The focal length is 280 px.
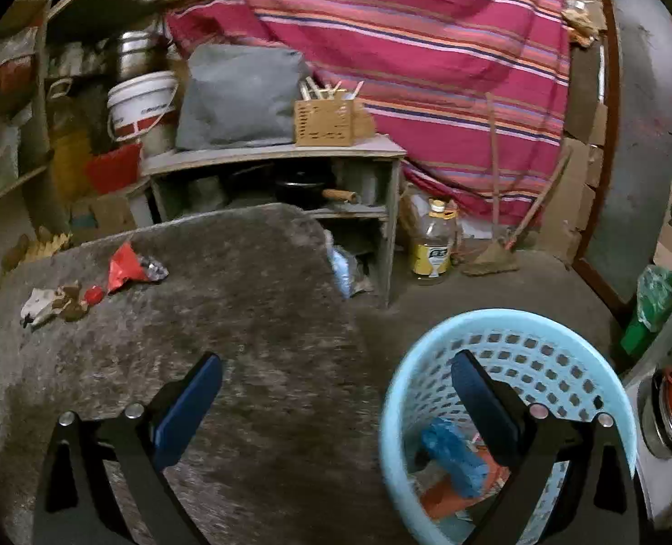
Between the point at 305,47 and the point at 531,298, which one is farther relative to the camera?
the point at 531,298

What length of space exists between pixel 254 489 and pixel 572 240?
1741mm

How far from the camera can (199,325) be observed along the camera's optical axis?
249 millimetres

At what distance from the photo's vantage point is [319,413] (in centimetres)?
17.5

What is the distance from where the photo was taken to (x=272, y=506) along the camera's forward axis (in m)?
0.120

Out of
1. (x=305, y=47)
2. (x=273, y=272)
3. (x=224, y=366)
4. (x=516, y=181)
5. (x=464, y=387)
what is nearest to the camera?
(x=464, y=387)

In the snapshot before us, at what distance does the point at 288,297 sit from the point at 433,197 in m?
1.101

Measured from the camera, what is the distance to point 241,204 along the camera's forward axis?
2.966ft

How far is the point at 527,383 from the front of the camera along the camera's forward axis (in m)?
0.258

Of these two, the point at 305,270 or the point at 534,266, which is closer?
the point at 305,270

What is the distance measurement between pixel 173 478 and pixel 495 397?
7.76 inches

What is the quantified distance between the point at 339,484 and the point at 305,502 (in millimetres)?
24

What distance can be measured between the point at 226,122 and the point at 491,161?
3.643 ft

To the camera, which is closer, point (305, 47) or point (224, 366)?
point (224, 366)

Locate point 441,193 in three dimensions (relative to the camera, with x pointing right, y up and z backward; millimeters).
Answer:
(481, 359, -1183)

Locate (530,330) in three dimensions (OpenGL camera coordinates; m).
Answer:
(0.205, -0.062, -0.241)

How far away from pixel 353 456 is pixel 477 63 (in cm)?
133.6

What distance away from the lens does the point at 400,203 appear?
1.072 m

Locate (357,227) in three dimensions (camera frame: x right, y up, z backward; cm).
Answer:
(8.2, 16.8, -105.0)

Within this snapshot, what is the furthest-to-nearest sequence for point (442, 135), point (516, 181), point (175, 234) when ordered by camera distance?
point (516, 181), point (442, 135), point (175, 234)

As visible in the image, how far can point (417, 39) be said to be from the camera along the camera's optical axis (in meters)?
0.784

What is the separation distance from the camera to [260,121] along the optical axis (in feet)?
2.338

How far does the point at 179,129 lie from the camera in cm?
81.5
